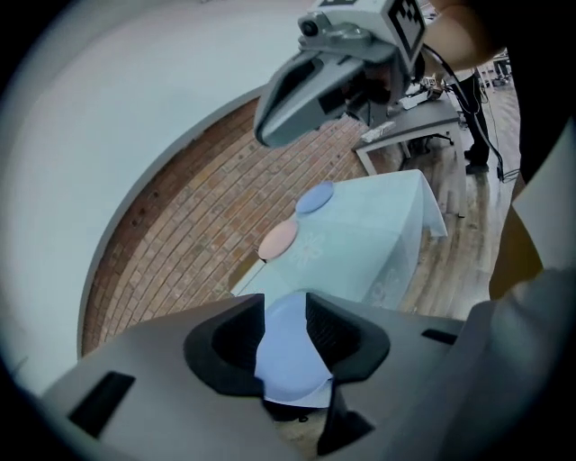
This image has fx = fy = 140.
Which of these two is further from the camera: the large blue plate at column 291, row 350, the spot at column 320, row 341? the large blue plate at column 291, row 350
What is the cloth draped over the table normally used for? It is normally used to cover and protect a table's surface.
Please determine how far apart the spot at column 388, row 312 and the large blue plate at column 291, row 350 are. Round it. 34 cm
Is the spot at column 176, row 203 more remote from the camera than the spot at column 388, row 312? yes
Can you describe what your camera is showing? Your camera shows gripper jaws in front of a blue plate, with a cloth-covered table holding a pink plate and another blue plate, a second gripper above, and a brick wall behind.
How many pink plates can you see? You can see one pink plate.
